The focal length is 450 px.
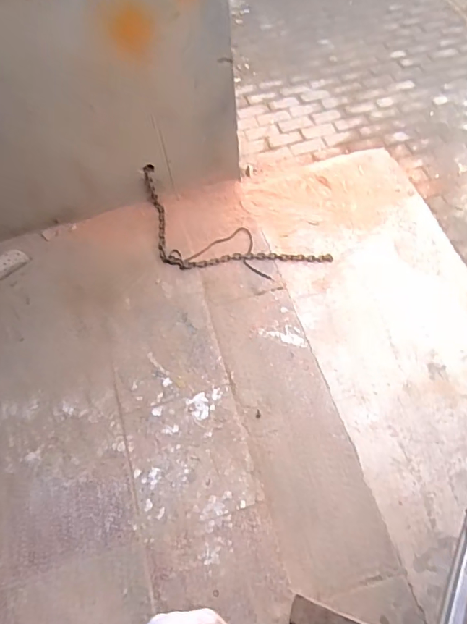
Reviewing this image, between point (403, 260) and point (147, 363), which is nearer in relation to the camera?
point (147, 363)

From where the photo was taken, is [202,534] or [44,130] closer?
[202,534]

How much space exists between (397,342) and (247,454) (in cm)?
72.0

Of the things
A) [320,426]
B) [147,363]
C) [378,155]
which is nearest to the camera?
[320,426]

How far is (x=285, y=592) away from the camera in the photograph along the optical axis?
1256 mm

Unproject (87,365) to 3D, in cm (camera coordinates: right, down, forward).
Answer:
(-53.0, 19.6, 163.1)

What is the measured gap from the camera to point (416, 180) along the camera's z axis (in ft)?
7.405

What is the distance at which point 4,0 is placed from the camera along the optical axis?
48.37 inches

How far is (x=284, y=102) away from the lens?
2.594 metres

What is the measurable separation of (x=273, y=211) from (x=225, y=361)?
73.8cm

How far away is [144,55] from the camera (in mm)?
1491

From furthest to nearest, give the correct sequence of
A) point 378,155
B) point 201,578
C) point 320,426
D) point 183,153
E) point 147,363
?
point 378,155 > point 183,153 > point 147,363 > point 320,426 > point 201,578

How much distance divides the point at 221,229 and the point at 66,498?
3.788 ft

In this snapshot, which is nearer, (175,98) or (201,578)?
(201,578)

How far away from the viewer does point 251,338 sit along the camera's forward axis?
5.412ft

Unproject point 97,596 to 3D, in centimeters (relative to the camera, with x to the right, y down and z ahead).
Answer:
(-39.1, 81.5, 128.8)

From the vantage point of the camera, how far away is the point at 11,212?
1.833 metres

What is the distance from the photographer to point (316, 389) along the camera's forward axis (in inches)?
60.54

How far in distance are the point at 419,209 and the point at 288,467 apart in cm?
138.6

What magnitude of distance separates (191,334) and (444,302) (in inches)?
41.46

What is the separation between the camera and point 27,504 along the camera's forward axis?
1.423 metres

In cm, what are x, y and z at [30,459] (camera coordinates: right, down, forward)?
(-67.3, 48.6, 148.3)

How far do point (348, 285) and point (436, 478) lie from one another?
76.3cm
